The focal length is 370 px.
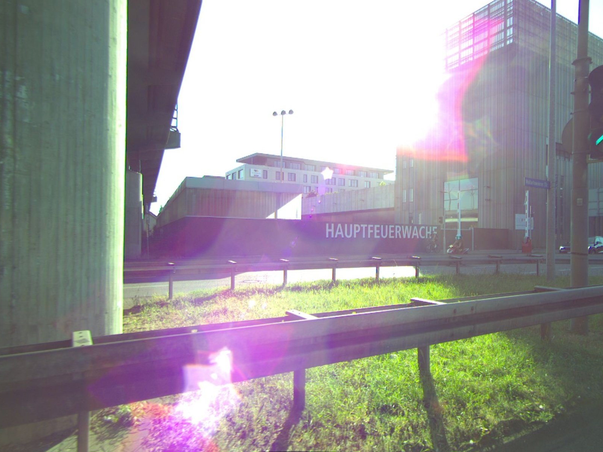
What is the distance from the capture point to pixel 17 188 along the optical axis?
232cm

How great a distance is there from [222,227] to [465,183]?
3844 cm

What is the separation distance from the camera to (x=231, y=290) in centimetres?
811

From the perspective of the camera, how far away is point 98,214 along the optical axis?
2722 mm

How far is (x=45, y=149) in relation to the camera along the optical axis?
7.87 ft

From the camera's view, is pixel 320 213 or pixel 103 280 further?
pixel 320 213

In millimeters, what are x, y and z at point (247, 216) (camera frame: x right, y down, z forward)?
(-3650, -626, 24857)

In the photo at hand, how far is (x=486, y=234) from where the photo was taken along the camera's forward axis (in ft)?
127

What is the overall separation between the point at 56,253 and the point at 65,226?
6.9 inches

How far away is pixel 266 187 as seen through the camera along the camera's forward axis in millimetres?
25512

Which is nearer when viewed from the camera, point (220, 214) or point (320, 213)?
point (220, 214)

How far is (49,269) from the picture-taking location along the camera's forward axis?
2.42m

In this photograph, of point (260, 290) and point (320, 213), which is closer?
point (260, 290)

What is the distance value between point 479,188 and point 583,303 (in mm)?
42983

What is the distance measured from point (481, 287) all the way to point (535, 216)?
41.5 m

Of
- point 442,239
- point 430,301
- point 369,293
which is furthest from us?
point 442,239

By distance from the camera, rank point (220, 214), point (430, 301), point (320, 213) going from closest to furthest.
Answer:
point (430, 301) < point (220, 214) < point (320, 213)

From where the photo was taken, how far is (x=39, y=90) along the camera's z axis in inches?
93.7

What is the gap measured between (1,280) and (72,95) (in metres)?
1.23

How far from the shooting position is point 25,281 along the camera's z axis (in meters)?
2.33

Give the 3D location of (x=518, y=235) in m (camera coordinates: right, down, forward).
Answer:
(23.95, 1.04, 40.90)

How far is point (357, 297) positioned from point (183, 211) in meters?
18.3

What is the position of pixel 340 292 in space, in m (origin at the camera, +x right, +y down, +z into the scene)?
(0.76, 1.24, 7.22)
